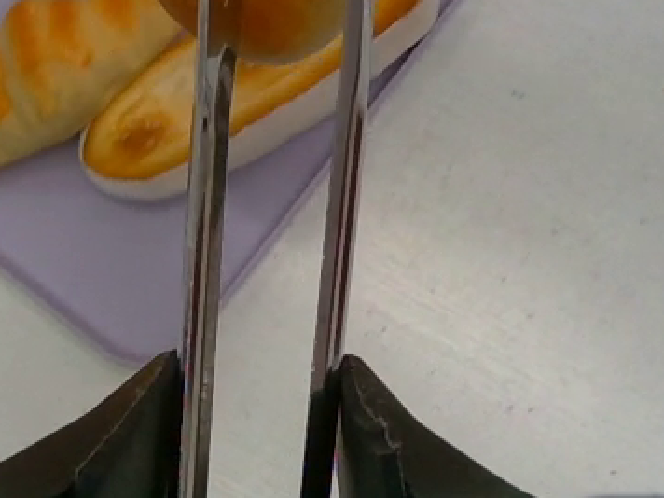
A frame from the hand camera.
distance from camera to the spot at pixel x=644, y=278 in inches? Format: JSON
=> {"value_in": 15.8}
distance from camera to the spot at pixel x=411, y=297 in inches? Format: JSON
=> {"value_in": 15.8}
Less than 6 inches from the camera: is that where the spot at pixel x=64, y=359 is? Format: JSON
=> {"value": false}
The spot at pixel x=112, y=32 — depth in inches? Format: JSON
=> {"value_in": 13.8}
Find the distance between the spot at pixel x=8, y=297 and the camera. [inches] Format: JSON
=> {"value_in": 15.8}
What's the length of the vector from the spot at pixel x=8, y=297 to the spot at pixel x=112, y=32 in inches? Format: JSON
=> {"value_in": 6.3}
